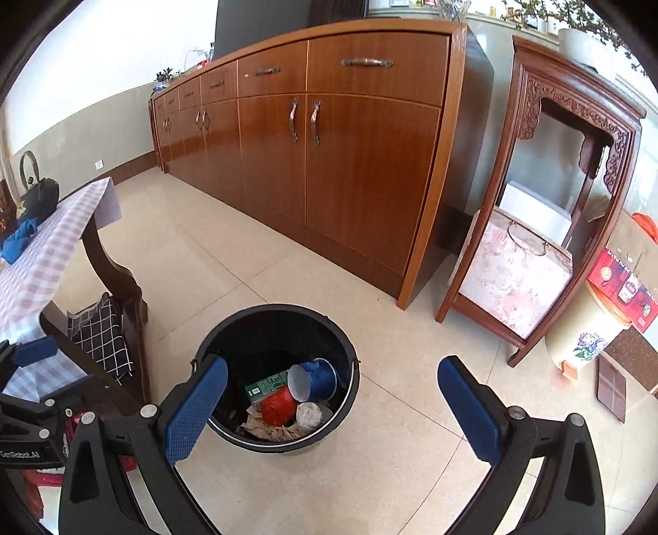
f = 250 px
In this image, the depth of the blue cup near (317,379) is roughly 15.9 inches.
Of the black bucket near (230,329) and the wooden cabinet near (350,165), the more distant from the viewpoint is the wooden cabinet.
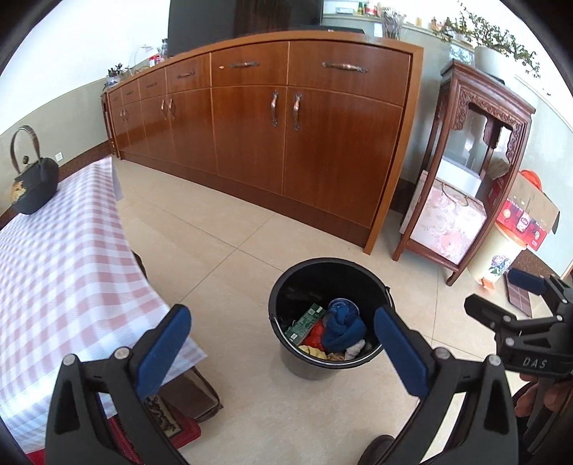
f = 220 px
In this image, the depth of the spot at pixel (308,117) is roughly 25.0 inches.
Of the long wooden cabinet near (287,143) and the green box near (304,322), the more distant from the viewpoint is the long wooden cabinet.
